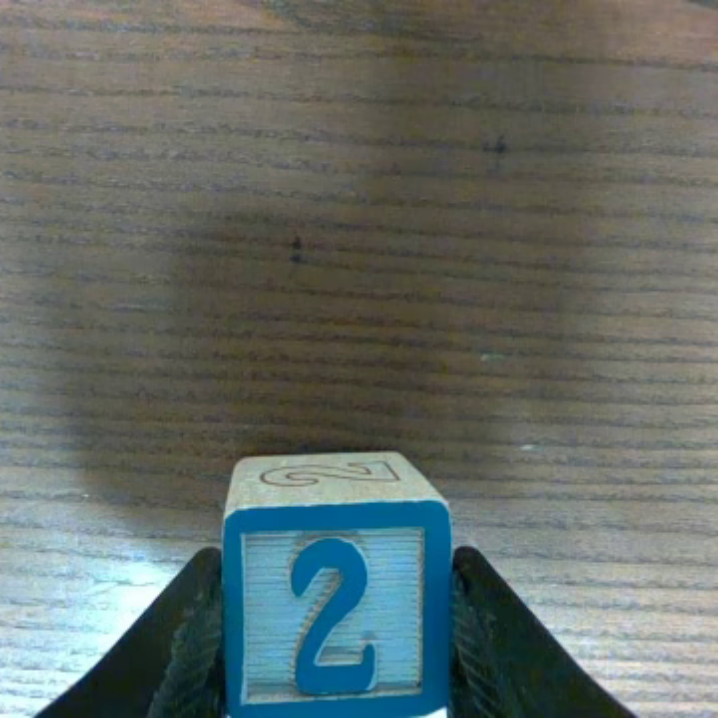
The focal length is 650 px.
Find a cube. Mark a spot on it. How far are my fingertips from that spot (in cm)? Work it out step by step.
Where the fingertips would meet: at (319, 589), depth ~ 9.5 cm
Cube: at (336, 517), depth ~ 7.9 cm
Ahead = object depth - fingertip depth = 7.9 - 9.5 = -1.6 cm
Right of the fingertips ~ 0.2 cm
Down from the fingertips ~ -1.4 cm
Distance = sqrt(ahead**2 + right**2 + down**2) = sqrt((-1.6)**2 + 0.2**2 + (-1.4)**2) = 2.1 cm
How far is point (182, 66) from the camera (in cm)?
10.6
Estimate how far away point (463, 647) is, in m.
0.068
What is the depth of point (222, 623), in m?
0.084
